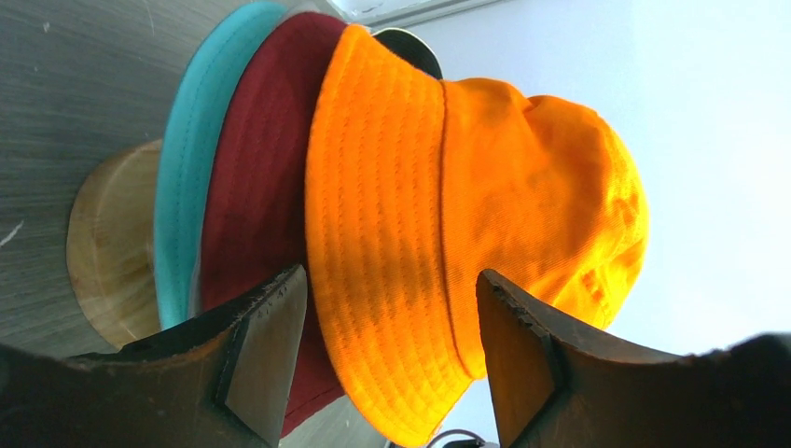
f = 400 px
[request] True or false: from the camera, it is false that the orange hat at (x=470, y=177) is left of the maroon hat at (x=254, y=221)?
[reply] true
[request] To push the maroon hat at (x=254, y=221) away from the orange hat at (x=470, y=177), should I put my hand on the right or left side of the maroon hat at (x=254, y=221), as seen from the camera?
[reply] right
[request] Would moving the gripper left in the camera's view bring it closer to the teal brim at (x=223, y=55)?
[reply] yes
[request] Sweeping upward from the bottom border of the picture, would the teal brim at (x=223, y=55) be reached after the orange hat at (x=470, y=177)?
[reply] yes
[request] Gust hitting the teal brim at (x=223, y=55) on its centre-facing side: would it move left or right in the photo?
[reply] left
